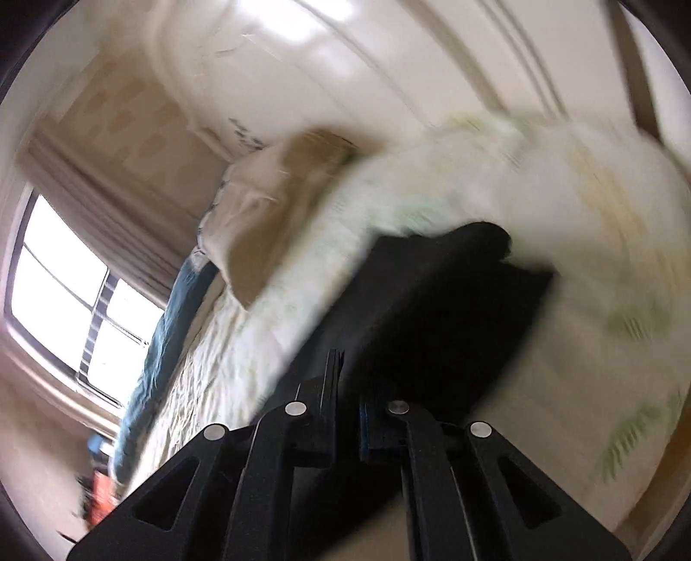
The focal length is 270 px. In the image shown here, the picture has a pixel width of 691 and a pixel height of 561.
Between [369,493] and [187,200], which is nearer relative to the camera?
[369,493]

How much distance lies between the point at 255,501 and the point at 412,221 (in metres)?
0.206

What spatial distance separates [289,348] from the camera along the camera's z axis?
0.249 metres

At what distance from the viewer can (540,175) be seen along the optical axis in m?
0.128

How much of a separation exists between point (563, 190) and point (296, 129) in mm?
575

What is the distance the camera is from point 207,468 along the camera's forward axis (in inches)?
1.81

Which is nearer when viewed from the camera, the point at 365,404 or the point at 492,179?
the point at 365,404

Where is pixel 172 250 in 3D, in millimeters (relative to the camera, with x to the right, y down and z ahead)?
(-1086, -240, 1377)

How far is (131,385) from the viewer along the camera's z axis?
1.546 metres

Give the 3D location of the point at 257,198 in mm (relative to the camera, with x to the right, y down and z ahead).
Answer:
(-171, -171, 462)

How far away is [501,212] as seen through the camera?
0.465ft

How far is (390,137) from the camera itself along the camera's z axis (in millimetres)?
360

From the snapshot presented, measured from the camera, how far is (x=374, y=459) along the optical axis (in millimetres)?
61

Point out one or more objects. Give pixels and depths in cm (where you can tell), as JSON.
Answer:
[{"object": "black pants", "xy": [431, 294], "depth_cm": 9.0}, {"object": "bright window", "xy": [56, 297]}]

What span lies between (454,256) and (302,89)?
44.0 centimetres

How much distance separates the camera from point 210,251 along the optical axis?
0.571m

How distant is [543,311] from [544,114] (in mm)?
194

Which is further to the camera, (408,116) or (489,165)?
(408,116)
